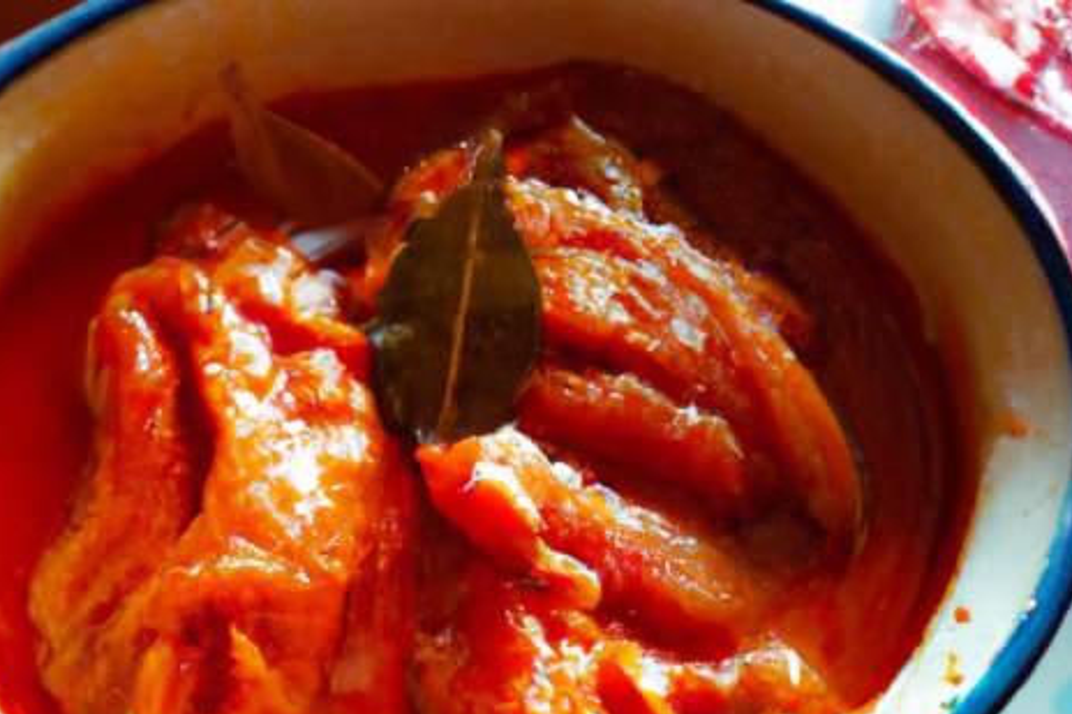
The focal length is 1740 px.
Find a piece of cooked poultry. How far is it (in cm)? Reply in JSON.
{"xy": [587, 558], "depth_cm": 28.8}
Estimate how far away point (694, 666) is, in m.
0.283
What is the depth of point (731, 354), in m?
0.303
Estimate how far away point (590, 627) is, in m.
0.282
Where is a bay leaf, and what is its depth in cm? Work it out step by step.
Location: (458, 315)
Opposite edges: (437, 442), (490, 139)
Size in the image = √((490 − 437)² + (442 − 139)²) = 308 px
Physical size ≈ 5.4 cm
Depth = focal length × physical size ÷ size in the image = 1740 × 5.4 ÷ 308 = 30.5 cm
